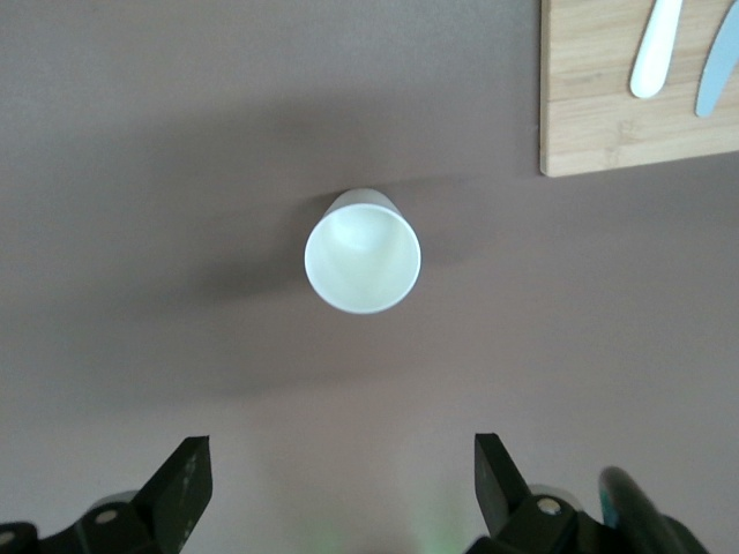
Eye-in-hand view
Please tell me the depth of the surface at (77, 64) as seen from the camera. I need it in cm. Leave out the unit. 30.9
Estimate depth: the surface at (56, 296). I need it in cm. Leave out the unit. 38.3
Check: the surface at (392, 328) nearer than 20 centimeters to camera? No.
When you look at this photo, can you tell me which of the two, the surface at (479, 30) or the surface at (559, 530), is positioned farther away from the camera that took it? surface at (479, 30)
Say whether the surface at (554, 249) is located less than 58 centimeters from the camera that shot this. Yes.
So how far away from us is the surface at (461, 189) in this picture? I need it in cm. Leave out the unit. 35.4
